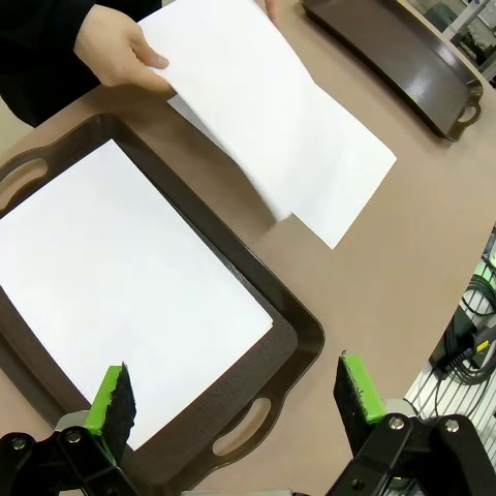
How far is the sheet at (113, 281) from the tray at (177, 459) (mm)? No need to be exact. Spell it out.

Two hundred twelve millimetres

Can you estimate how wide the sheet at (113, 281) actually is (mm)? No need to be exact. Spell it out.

Two hundred thirteen millimetres

